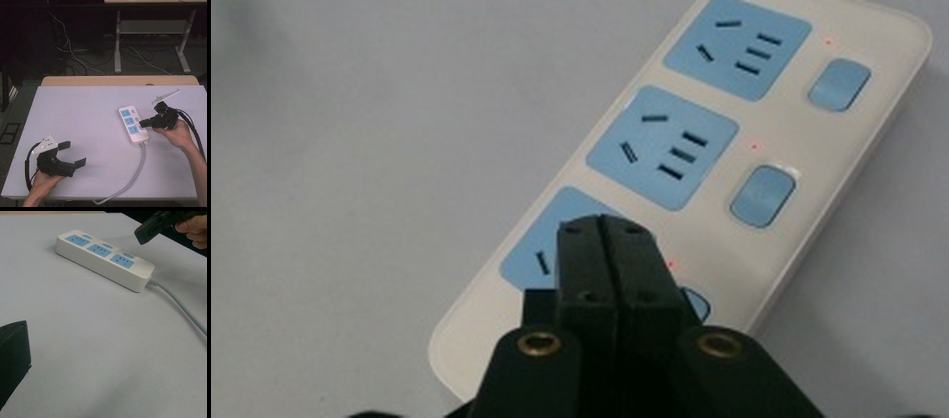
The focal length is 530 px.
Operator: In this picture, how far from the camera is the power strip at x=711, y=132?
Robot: 0.157 meters
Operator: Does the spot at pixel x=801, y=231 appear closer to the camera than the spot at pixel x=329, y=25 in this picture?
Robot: Yes
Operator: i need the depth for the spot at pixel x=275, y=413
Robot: 0.179 meters
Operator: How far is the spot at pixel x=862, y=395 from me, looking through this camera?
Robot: 0.145 meters
